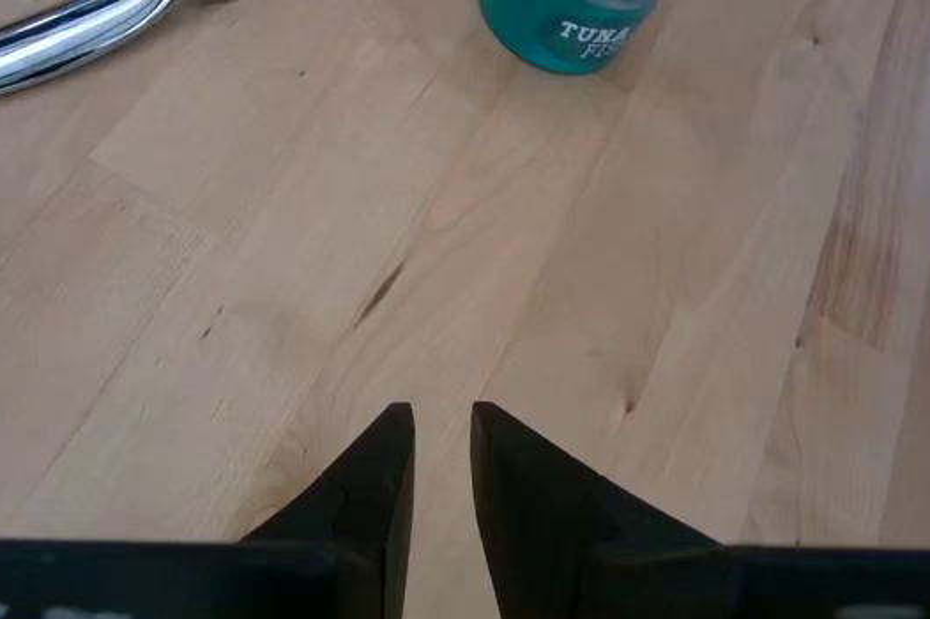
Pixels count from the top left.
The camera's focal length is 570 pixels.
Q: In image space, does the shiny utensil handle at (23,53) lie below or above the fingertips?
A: above
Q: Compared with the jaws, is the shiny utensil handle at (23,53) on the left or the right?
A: left
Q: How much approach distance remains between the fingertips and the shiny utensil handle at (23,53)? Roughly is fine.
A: 9 centimetres
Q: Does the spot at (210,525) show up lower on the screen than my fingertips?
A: yes
